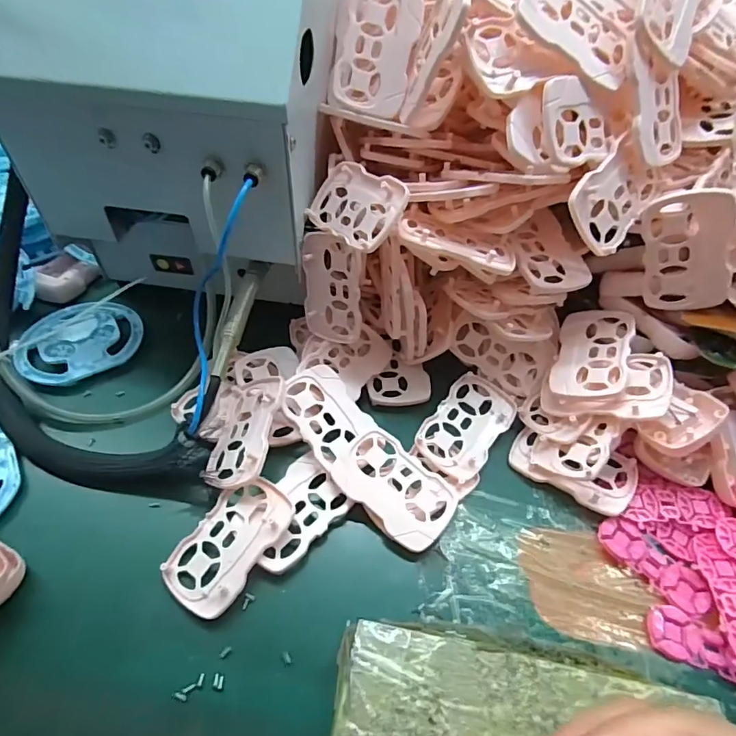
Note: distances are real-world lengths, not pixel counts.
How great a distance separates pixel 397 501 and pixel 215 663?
0.486 ft

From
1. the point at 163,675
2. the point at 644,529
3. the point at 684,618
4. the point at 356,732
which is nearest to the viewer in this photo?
the point at 356,732

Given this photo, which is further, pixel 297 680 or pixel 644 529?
pixel 644 529

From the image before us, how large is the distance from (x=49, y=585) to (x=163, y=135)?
317mm

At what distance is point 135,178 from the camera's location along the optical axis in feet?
1.149

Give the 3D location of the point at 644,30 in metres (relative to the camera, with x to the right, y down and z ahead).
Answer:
(0.174, -0.212, 0.299)

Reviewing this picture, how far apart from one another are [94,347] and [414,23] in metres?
0.380

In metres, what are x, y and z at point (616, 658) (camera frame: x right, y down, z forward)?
(0.154, 0.180, 0.294)

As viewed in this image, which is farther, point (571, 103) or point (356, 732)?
point (571, 103)

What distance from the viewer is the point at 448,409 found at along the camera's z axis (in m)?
0.389

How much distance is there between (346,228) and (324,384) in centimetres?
12.1

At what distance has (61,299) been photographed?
47.5 cm

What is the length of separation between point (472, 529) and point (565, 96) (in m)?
0.298

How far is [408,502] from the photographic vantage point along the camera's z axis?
338 millimetres

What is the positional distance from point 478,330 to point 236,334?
0.206m

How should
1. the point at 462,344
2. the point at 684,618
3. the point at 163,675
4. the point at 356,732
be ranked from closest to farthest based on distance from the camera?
the point at 356,732 < the point at 163,675 < the point at 684,618 < the point at 462,344

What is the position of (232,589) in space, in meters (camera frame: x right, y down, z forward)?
(-0.085, 0.139, 0.300)

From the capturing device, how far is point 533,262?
14.30 inches

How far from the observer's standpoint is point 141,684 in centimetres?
27.6

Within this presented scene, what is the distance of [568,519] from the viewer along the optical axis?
35.3cm

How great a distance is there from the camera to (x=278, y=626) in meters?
0.297

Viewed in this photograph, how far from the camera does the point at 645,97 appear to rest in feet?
1.038

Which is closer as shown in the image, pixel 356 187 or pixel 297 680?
pixel 297 680
